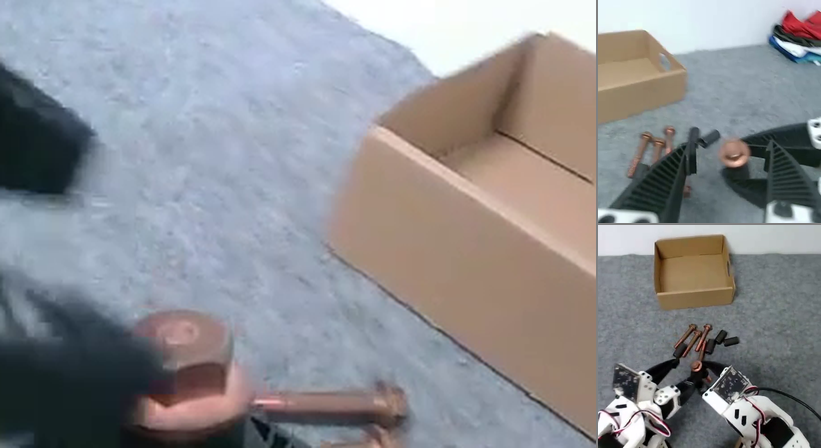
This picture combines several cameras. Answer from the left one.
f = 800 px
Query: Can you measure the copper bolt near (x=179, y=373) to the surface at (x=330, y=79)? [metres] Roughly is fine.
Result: around 0.42 metres
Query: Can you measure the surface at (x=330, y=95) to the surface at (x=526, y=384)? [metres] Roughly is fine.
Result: around 0.22 metres
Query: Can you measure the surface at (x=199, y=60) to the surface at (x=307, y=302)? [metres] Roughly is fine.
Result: around 0.19 metres
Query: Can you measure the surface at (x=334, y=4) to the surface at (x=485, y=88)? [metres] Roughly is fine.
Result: around 0.18 metres
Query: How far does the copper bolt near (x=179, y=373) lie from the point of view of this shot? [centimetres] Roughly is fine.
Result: around 10 centimetres
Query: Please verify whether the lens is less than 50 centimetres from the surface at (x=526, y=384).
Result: yep
